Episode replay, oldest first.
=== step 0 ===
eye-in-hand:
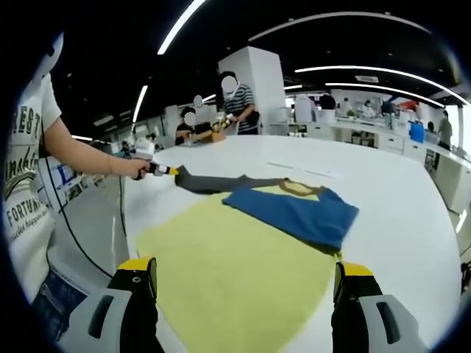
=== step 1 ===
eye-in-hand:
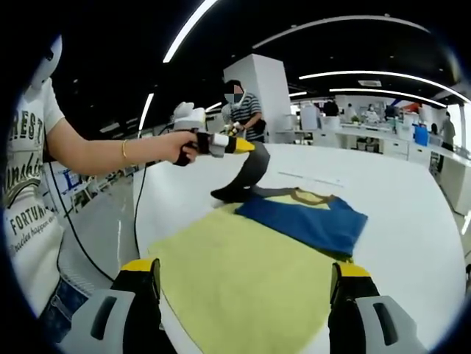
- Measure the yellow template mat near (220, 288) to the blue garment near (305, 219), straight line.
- 8.3 inches
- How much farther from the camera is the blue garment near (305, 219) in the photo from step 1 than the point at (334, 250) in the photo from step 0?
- 4.0 inches
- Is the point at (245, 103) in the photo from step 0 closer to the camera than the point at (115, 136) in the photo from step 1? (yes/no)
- yes
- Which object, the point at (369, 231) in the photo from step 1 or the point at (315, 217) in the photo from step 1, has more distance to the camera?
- the point at (315, 217) in the photo from step 1
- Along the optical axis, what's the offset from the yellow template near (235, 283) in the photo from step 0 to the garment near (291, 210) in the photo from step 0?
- 4.7 inches
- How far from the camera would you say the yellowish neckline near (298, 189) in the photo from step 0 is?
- 15.7 inches
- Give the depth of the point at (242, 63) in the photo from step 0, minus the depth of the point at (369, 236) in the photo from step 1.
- 88.3 inches
